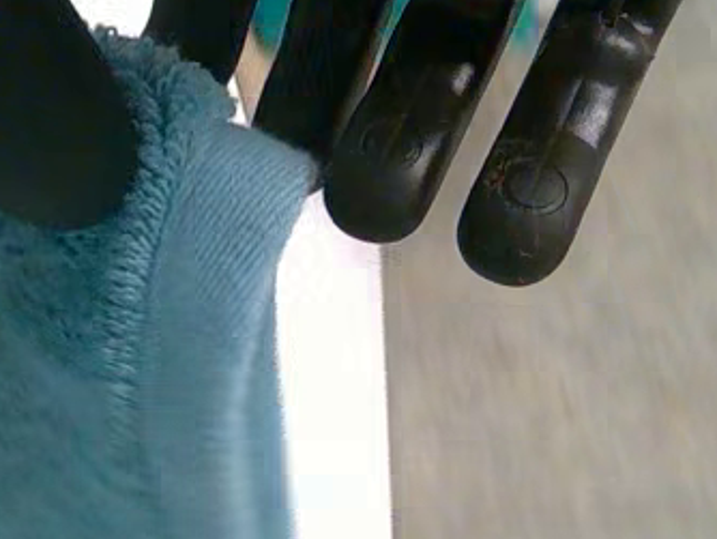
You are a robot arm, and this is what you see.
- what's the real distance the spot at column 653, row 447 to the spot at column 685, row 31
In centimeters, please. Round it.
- 40 centimeters
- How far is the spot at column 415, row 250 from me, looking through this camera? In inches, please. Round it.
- 31 inches
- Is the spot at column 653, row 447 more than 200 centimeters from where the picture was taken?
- no
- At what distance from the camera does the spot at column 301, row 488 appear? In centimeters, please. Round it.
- 51 centimeters
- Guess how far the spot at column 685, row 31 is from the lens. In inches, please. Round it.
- 32 inches
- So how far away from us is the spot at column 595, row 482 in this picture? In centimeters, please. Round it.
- 63 centimeters
